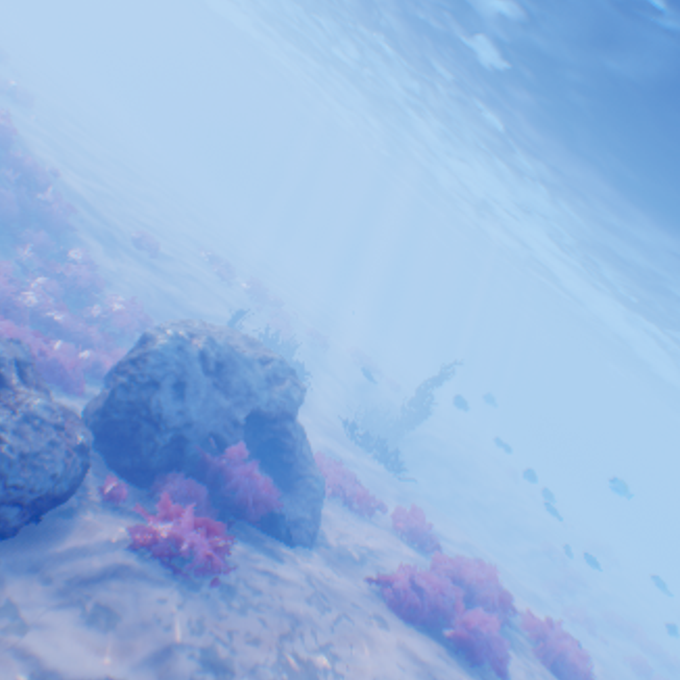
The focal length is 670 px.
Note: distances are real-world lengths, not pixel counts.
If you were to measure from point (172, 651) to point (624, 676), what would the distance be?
2235 centimetres

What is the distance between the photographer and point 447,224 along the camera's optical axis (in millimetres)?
69219

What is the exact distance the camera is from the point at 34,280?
57.3 ft

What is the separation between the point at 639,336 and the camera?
44.4m

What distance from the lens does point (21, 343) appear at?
955 cm

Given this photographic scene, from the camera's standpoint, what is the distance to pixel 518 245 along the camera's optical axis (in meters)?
48.1

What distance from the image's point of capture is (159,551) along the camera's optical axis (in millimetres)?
8471

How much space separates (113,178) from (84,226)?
10323 mm

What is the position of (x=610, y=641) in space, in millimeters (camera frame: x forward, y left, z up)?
(29654, -11354, -12528)

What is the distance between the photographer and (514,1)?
53.8 ft

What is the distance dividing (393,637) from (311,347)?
25.3 m

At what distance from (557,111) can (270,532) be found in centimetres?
1605

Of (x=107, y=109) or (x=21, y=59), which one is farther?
(x=107, y=109)

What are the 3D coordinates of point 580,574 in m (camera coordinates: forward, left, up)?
(35.77, -12.33, -11.85)

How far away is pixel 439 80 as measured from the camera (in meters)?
27.1

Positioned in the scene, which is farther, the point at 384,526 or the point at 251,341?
the point at 384,526

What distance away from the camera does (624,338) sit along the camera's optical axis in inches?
1946

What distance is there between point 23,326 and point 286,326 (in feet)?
62.8

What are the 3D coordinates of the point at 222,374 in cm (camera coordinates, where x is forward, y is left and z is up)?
(1200, 211, -57)

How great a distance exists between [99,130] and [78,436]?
36401mm

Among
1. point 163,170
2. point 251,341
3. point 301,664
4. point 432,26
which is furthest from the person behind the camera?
point 163,170

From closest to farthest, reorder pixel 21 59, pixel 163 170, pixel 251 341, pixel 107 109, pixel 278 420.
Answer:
pixel 278 420
pixel 251 341
pixel 21 59
pixel 163 170
pixel 107 109

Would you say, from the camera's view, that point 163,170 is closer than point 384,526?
No
